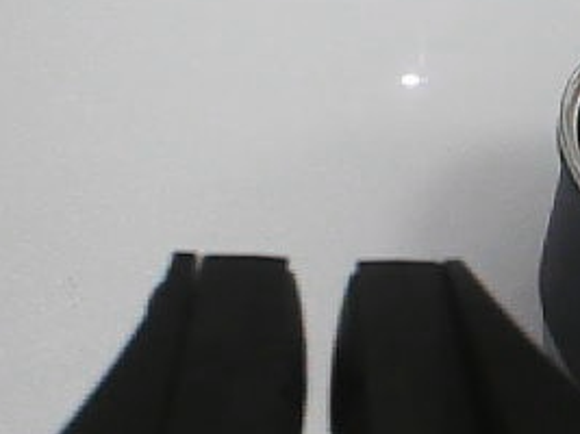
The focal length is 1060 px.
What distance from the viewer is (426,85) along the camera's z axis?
52.4cm

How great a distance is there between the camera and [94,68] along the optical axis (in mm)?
529

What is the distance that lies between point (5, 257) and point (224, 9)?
20.1 centimetres

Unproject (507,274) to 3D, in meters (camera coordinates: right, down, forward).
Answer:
(0.087, 0.023, 0.432)

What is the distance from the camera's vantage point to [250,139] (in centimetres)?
49.1

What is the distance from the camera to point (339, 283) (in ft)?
1.405

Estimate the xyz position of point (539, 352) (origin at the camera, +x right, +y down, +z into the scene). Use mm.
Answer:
(23, 12, 99)

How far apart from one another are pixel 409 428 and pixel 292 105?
0.423 meters

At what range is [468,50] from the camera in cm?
54.9

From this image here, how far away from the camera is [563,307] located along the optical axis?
38.8cm

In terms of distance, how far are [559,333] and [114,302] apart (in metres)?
0.168

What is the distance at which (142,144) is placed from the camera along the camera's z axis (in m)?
0.488

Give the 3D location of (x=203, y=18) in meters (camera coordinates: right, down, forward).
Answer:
(-0.047, -0.106, 0.564)

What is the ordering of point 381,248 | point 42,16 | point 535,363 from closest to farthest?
point 535,363 → point 381,248 → point 42,16

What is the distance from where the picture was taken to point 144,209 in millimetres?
456

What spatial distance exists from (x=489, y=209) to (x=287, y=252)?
9.1 centimetres

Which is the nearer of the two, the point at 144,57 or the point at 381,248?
the point at 381,248

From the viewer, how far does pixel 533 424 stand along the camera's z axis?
8.8 cm

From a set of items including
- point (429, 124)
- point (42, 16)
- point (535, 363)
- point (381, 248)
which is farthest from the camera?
point (42, 16)

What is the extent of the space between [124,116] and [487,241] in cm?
17.9

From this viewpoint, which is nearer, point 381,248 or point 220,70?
point 381,248

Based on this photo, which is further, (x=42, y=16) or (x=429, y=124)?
(x=42, y=16)
